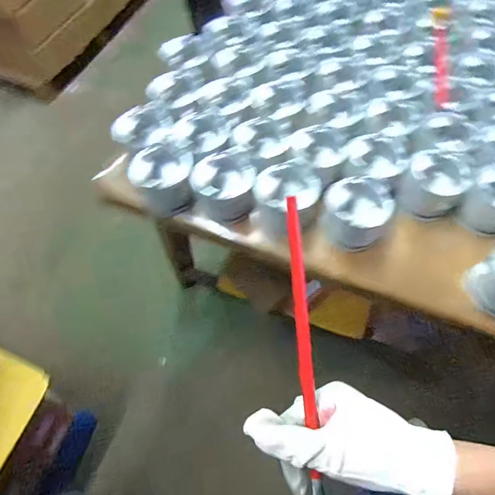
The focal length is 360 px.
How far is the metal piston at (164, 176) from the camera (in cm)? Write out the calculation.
Edge pixels: (159, 143), (159, 216)
Real span ≈ 12.3 cm
Span in the image = 216 − 143 = 73 px
Distance = focal length × real span / span in the image = 360 × 12.3 / 73 = 60.7 cm
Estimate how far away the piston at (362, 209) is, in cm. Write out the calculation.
Edge pixels: (321, 212), (394, 212)
Real span ≈ 11.5 cm
Span in the image = 394 − 321 = 73 px
Distance = focal length × real span / span in the image = 360 × 11.5 / 73 = 56.7 cm
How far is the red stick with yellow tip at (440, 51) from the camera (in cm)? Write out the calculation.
Edge pixels: (440, 7), (440, 106)
Real span ≈ 19.0 cm
Span in the image = 106 − 7 = 99 px
Distance = focal length × real span / span in the image = 360 × 19.0 / 99 = 69.1 cm
